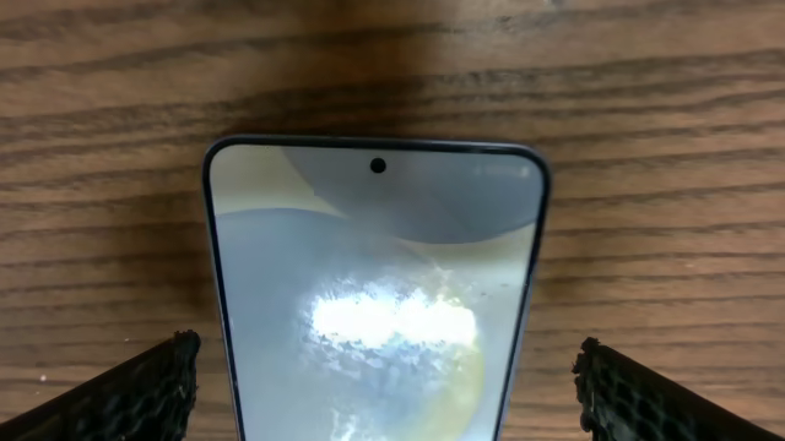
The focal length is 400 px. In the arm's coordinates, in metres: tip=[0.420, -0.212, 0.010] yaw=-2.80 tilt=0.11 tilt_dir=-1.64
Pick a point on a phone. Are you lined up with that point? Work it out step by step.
Phone: at (373, 282)
Where the gripper would land: (388, 341)
Gap right in the image: about -0.003 m
Gap up in the image: about 0.017 m
Image right, in the arm's axes = (cos(yaw), sin(yaw)) = (cos(-2.80), sin(-2.80)) = (-0.942, -0.335)
Image up, in the arm's axes = (-sin(yaw), cos(yaw)) = (0.335, -0.942)
Move = gap right * image right + gap up * image up = -0.003 * (-0.942, -0.335) + 0.017 * (0.335, -0.942) = (0.009, -0.015) m
Goal = tip + move = (0.420, -0.212) + (0.009, -0.015) = (0.429, -0.227) m
Distance to move = sqrt(0.009^2 + (-0.015)^2) = 0.017 m
Lined up (within 0.02 m)? 0.017 < 0.02, so yes
